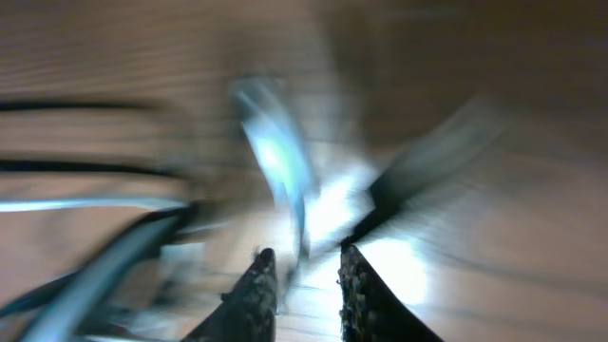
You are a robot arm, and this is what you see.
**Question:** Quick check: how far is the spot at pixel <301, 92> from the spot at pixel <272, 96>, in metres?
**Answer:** I'd say 0.013 metres.

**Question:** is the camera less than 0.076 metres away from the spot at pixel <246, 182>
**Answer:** nope

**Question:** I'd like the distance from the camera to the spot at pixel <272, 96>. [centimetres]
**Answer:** Roughly 13.0 centimetres from the viewpoint.

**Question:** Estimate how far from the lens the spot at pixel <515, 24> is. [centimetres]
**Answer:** Its depth is about 9.6 centimetres.

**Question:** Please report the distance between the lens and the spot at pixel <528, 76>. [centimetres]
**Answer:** About 9.9 centimetres from the camera.

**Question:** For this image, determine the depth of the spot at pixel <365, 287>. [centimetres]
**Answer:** 7.1 centimetres, roughly.

